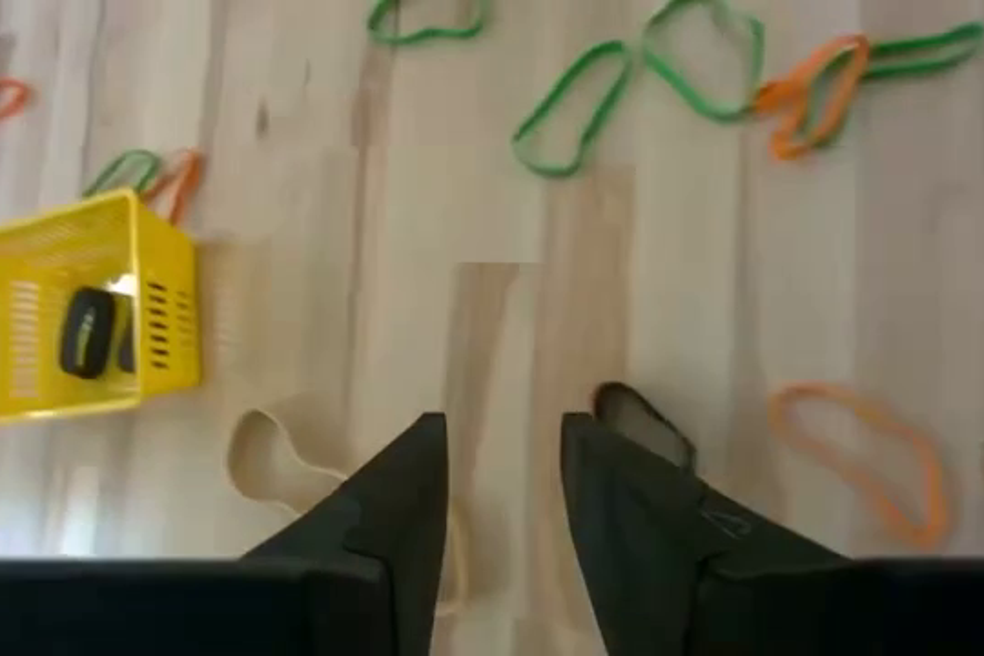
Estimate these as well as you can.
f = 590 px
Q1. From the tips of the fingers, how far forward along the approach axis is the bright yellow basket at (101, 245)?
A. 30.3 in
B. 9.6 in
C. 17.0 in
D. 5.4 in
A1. B. 9.6 in

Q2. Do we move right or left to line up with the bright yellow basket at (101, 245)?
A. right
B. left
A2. B. left

